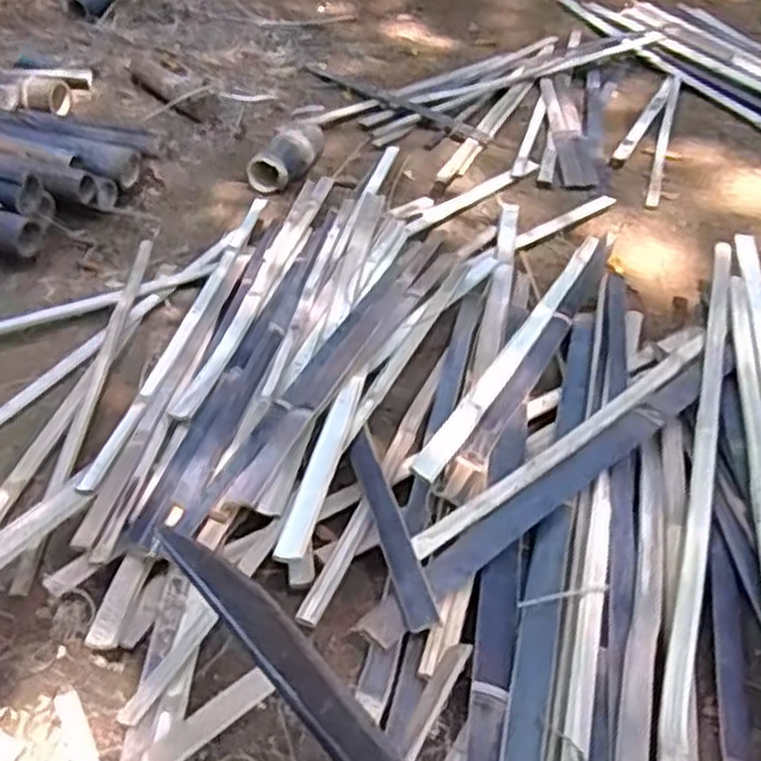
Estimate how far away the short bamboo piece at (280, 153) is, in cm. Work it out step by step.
Edges: (315, 124), (255, 191)
Physical size ≈ 20.9 cm
Size in pixels = √((315 − 255)² + (191 − 124)²) = 90 px
Focal length ≈ 840 px
Depth = focal length × physical size ÷ size in pixels = 840 × 20.9 ÷ 90 = 195.1 cm
